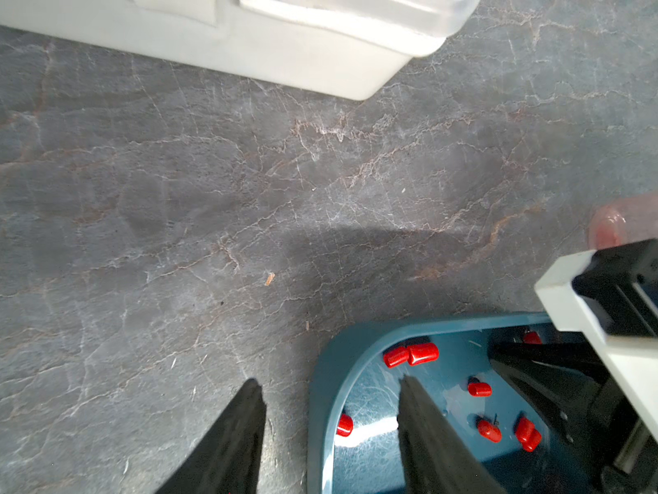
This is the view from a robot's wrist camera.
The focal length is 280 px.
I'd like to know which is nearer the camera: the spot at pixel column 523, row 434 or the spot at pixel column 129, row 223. The spot at pixel column 129, row 223.
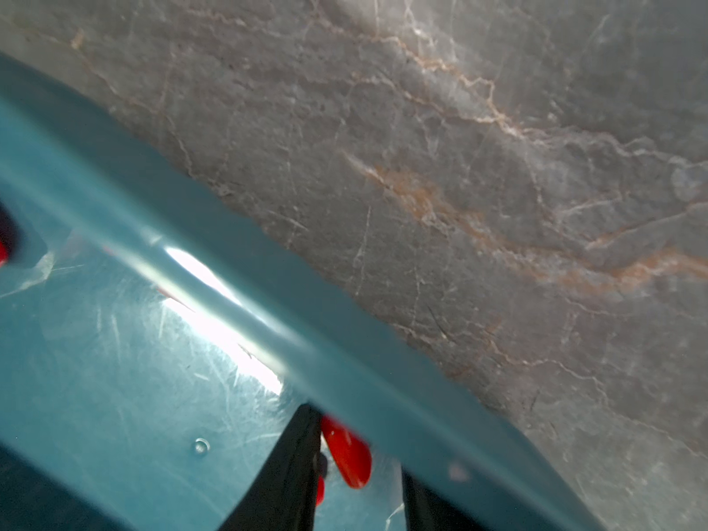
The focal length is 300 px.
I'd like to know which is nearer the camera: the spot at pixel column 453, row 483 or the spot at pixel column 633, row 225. The spot at pixel column 453, row 483.
